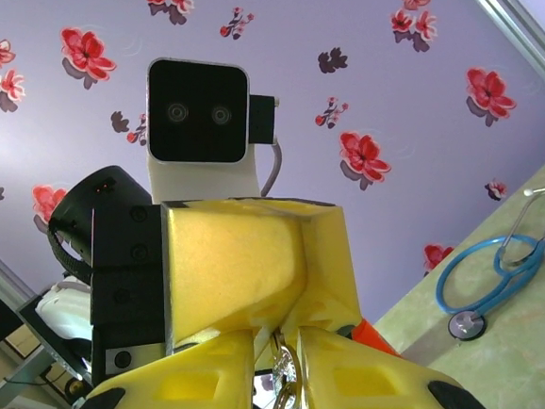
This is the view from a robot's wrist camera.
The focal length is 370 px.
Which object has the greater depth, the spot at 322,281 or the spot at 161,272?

spot at 161,272

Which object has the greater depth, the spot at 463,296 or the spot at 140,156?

spot at 140,156

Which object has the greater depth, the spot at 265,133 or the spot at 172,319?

spot at 265,133

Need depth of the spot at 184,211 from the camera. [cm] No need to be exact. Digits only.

9

